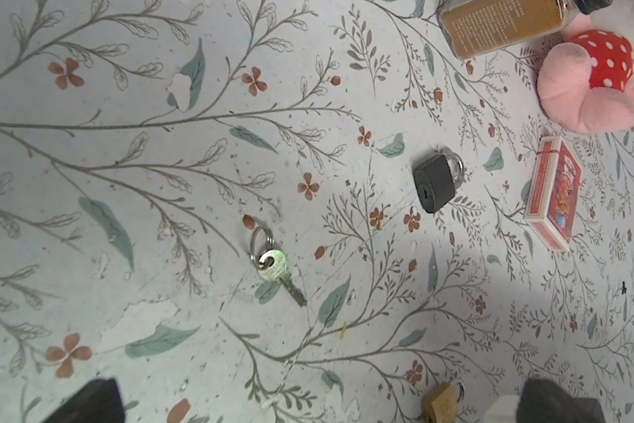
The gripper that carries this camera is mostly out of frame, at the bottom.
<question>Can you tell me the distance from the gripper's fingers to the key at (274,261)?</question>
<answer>5.2 inches</answer>
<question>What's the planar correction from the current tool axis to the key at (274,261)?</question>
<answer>0.9 inches left, 2.3 inches down</answer>
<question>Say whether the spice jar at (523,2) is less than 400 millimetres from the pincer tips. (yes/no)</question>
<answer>yes</answer>
